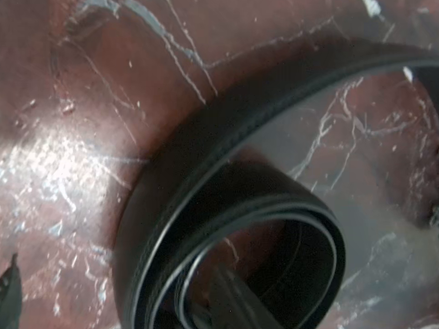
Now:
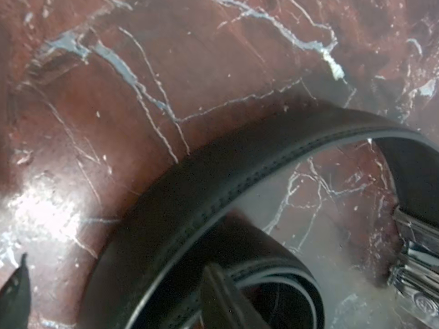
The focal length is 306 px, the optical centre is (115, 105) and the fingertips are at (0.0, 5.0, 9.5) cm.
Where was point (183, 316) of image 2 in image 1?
[200, 238]
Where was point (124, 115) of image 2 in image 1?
[155, 64]
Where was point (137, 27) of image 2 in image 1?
out of view
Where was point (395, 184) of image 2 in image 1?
out of view
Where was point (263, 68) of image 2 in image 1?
[291, 9]
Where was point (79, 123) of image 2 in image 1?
[113, 73]
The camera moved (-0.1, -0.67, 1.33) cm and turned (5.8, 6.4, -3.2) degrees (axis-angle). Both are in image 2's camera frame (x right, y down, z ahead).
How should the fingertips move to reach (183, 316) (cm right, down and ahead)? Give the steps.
Match in image 1: (200, 238)
Lens distortion: small
With the camera's turn undone = (200, 238) rotated by (-5.8, -6.4, 3.2) degrees = (159, 277)
Shift in y = 277 − 316 = -39 px
Pixels from centre = 277 − 105 = 172 px
Depth = (focal length × move down − pixels from centre × move ahead) ÷ shift = (306 × (-0.67) − 172 × 1.33) ÷ (-39) = (-205.02 − 228.76) ÷ (-39) = -433.78 ÷ (-39) = 11.1 cm
Right of the camera ≈ 2.5 cm
Down from the camera ≈ 7.2 cm
Offset = (right, down, depth) − fingertips = (2.5, 7.2, 11.1) − (0.0, 5.0, 9.5) = (2.5, 2.2, 1.6) cm
Between the fingers? no
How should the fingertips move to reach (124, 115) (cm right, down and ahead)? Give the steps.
Match in image 1: (155, 64)
Lens distortion: small, but non-square pixels can throw off triangulation
Depth ≈ 12.5 cm
Right of the camera = (x − centre x) × depth ÷ focal length = (124 − 115) × 12.5 ÷ 306 = 0.4 cm
Down from the camera = (y − centre y) × depth ÷ focal length = (115 − 105) × 12.5 ÷ 306 = 0.4 cm
Offset = (right, down, depth) − fingertips = (0.4, 0.4, 12.5) − (0.0, 5.0, 9.5) = (0.4, -4.6, 3.0) cm
Between the fingers? no
